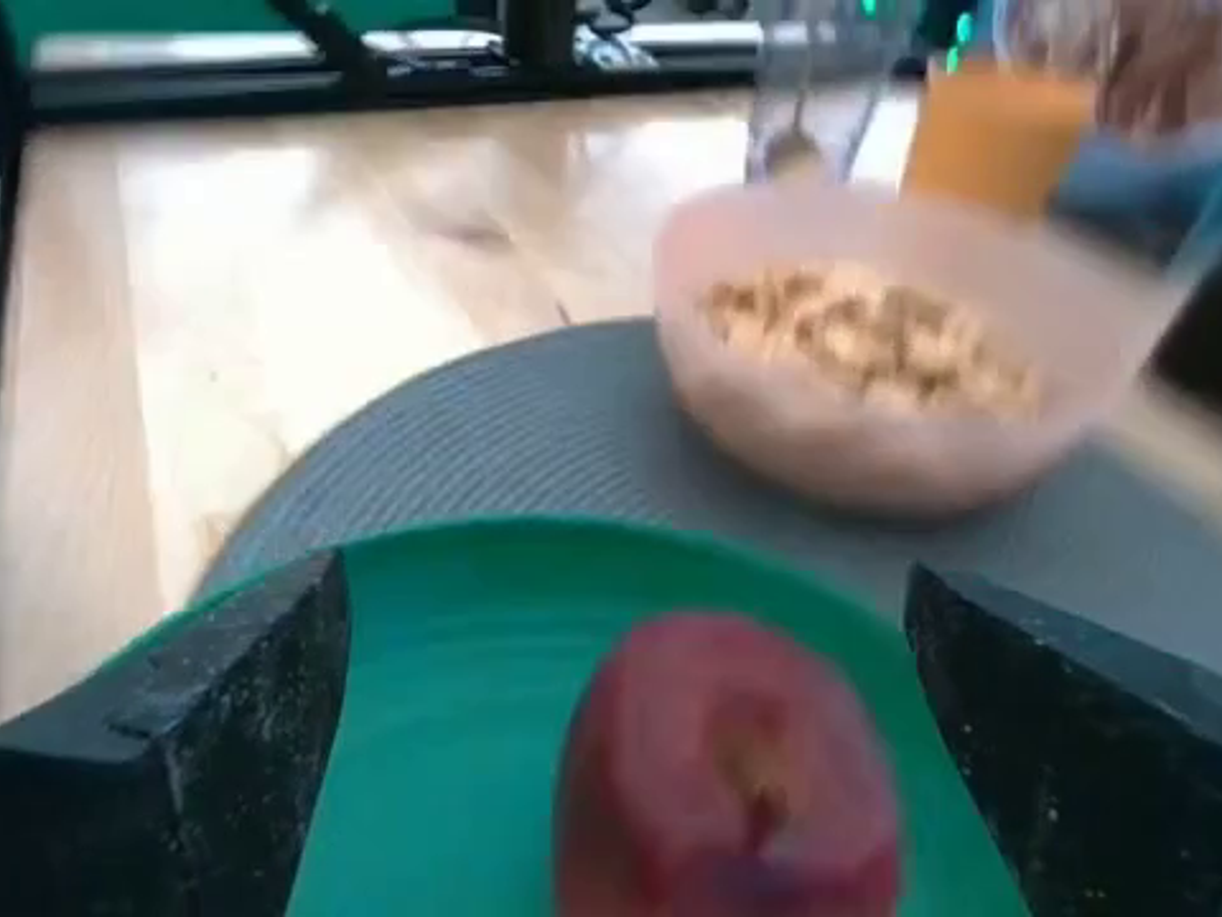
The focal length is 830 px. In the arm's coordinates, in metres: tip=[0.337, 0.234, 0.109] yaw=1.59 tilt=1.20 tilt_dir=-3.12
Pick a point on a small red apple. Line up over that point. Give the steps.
Small red apple: at (731, 755)
Where the gripper would land: (653, 738)
Offset right in the picture ≈ 0.013 m
Offset up in the picture ≈ -0.003 m
Picture right, in the arm's axes = (cos(yaw), sin(yaw)) = (cos(1.59), sin(1.59)) = (-0.019, 1.000)
Picture up, in the arm's axes = (-sin(yaw), cos(yaw)) = (-1.000, -0.019)
Move = offset right * picture right + offset up * picture up = 0.013 * (-0.019, 1.000) + (-0.003) * (-1.000, -0.019) = (0.003, 0.013) m
Target = tip + move = (0.337, 0.234) + (0.003, 0.013) = (0.340, 0.247) m
Distance to move = sqrt(0.003^2 + 0.013^2) = 0.013 m
Lined up before the move (within 0.02 m)? 0.013 < 0.02, so yes
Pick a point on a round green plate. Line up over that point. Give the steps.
Round green plate: at (444, 612)
Where the gripper would land: (653, 738)
Offset right in the picture ≈ -0.050 m
Offset up in the picture ≈ 0.071 m
Picture right, in the arm's axes = (cos(yaw), sin(yaw)) = (cos(1.59), sin(1.59)) = (-0.019, 1.000)
Picture up, in the arm's axes = (-sin(yaw), cos(yaw)) = (-1.000, -0.019)
Move = offset right * picture right + offset up * picture up = -0.050 * (-0.019, 1.000) + 0.071 * (-1.000, -0.019) = (-0.070, -0.051) m
Target = tip + move = (0.337, 0.234) + (-0.070, -0.051) = (0.267, 0.183) m
Distance to move = sqrt((-0.070)^2 + (-0.051)^2) = 0.087 m
Lined up before the move (within 0.02 m)? 0.087 >= 0.02, so no
